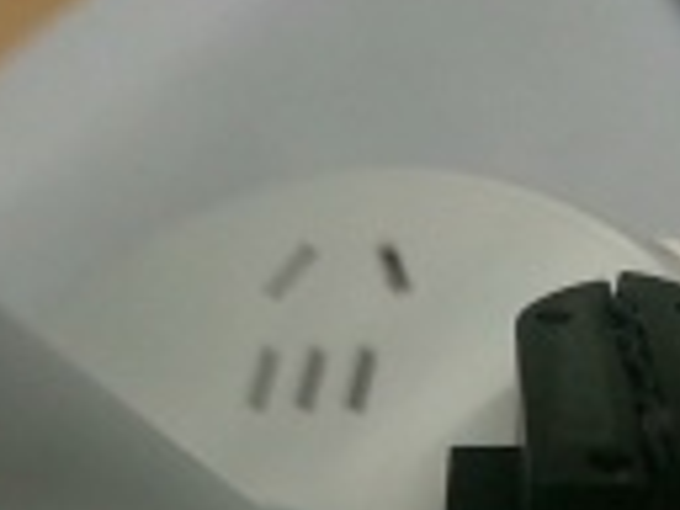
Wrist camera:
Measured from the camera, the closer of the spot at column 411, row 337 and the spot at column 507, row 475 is the spot at column 507, row 475.
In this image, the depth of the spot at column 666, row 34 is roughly 17.3 centimeters.
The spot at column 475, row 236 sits 13.1 centimeters from the camera.
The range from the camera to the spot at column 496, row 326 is 12.3 centimeters.
